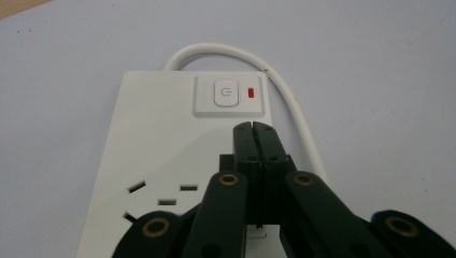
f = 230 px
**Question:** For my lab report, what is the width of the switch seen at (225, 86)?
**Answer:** 0.5 in

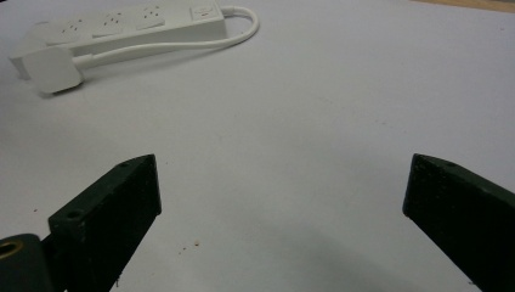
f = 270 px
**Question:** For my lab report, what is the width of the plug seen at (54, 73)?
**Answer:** 1.5 in

